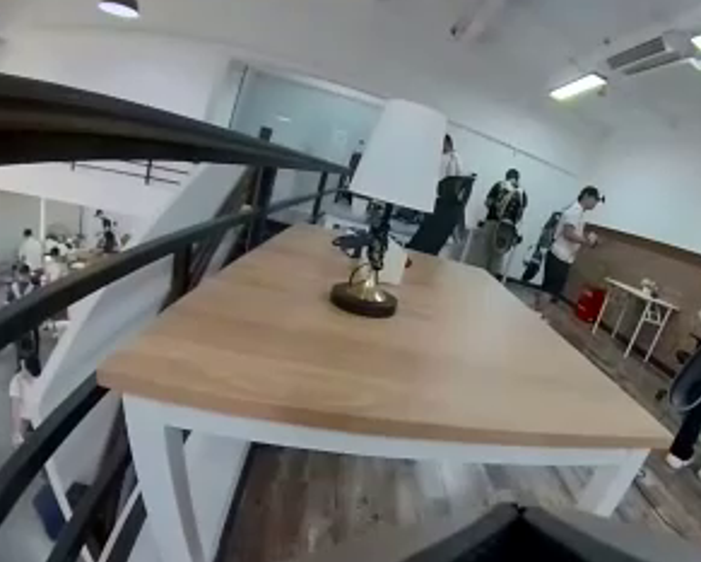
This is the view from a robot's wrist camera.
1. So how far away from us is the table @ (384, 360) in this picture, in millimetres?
538 millimetres, roughly.
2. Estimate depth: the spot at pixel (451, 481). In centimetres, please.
Maybe 128.3 centimetres.
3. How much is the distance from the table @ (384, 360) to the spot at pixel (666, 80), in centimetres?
Roughly 474.8 centimetres in a straight line.
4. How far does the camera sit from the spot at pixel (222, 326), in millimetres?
Depth: 551 millimetres.
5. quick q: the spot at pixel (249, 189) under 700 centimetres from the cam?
Yes.
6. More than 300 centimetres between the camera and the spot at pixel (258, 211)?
No.
